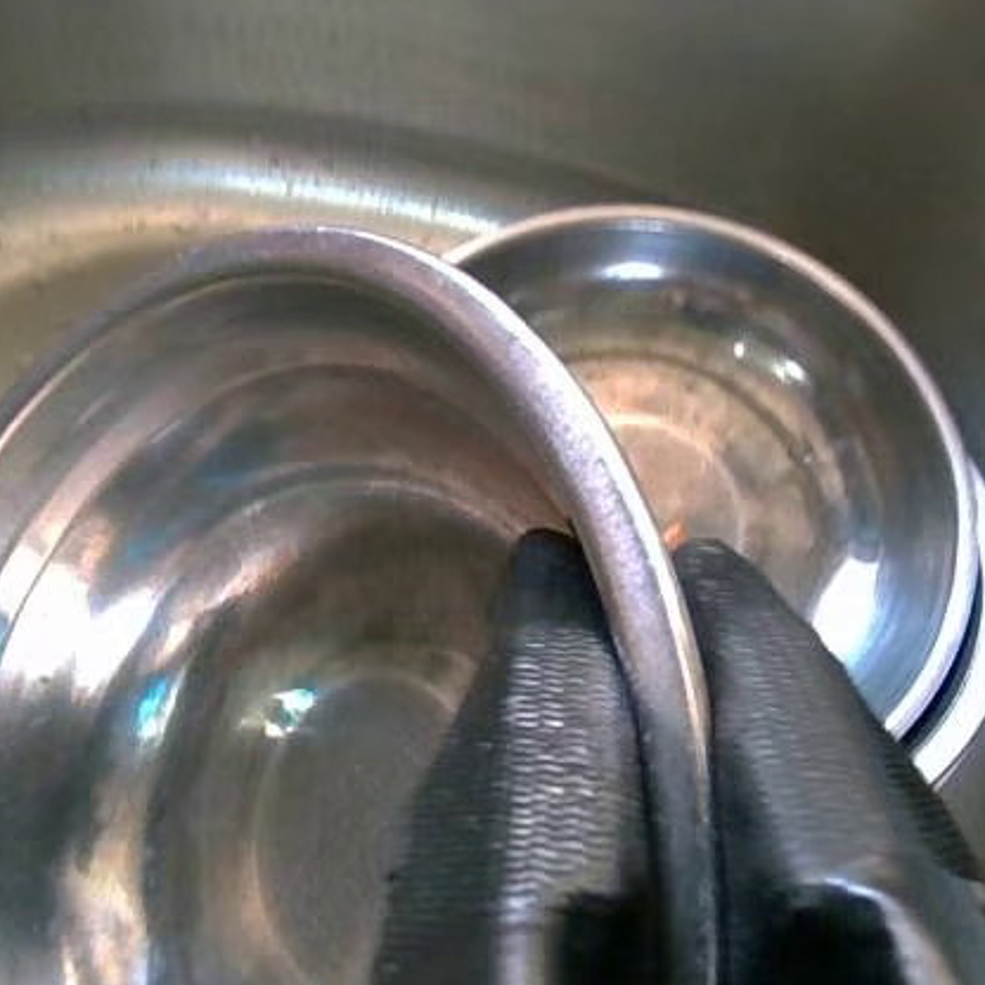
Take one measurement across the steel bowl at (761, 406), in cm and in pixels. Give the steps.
Real size ≈ 14.7 cm
Endpoints: (607, 207), (955, 656)
Size in the image = sqrt((955 - 607)^2 + (656 - 207)^2) = 568 px
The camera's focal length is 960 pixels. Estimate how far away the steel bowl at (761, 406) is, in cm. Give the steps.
Depth = focal length * real size / size in the image = 960 * 14.7 / 568 = 24.8 cm
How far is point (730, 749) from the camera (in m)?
0.065
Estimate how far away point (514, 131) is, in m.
0.348
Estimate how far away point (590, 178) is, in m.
0.352
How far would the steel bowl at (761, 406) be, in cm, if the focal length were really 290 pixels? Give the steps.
Depth = focal length * real size / size in the image = 290 * 14.7 / 568 = 7.5 cm
